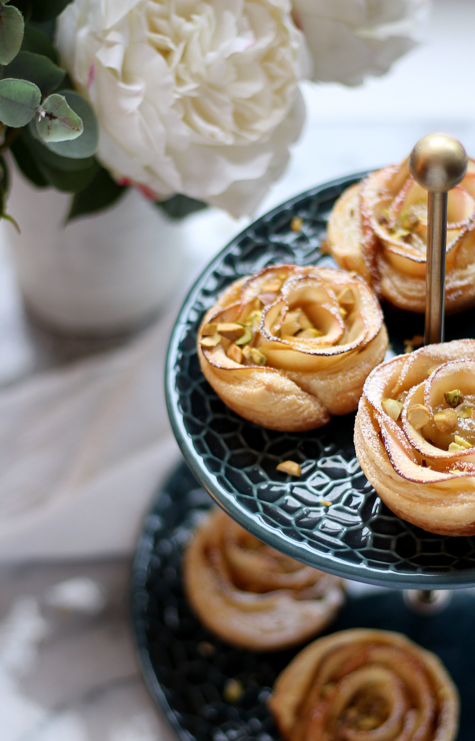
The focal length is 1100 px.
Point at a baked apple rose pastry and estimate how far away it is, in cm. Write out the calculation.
Location: (293, 345)
Edge pixels: (202, 370), (381, 318)
Size in pixels = sqrt((381 - 202)^2 + (370 - 318)^2) = 186 px
True size: about 7.4 cm
Distance from the camera = focal length * true size / size in pixels = 1100 * 7.4 / 186 = 43.8 cm
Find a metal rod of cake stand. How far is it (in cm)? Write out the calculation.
Location: (437, 182)
Edge pixels: (426, 612), (437, 134)
Size in pixels = sqrt((437 - 426)^2 + (612 - 134)^2) = 478 px
True size: about 16.9 cm
Distance from the camera = focal length * true size / size in pixels = 1100 * 16.9 / 478 = 38.9 cm
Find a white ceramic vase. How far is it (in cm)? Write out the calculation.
Location: (93, 261)
Edge pixels: (9, 235), (181, 284)
Size in pixels = sqrt((181 - 9)^2 + (284 - 235)^2) = 179 px
True size: about 10.3 cm
Distance from the camera = focal length * true size / size in pixels = 1100 * 10.3 / 179 = 63.3 cm
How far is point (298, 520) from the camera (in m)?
0.412
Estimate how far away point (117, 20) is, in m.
0.424
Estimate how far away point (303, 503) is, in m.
0.418
